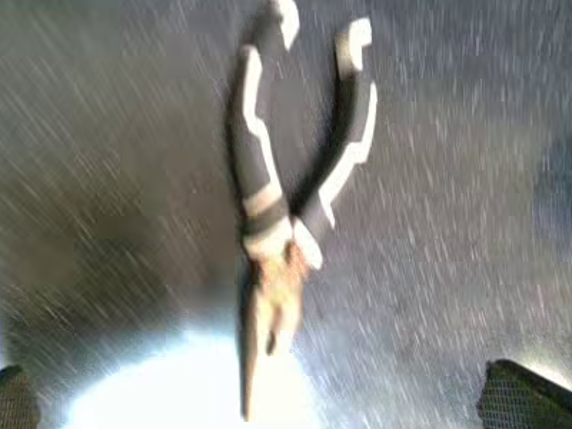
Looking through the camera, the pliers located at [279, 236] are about 17 centimeters away.
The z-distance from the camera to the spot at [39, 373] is 15 centimeters.
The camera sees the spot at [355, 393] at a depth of 20 centimeters.
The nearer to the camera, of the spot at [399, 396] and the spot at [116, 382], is the spot at [116, 382].
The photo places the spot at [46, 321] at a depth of 16 centimeters.
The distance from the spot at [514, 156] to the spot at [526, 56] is 5 centimeters.
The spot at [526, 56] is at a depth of 25 centimeters.
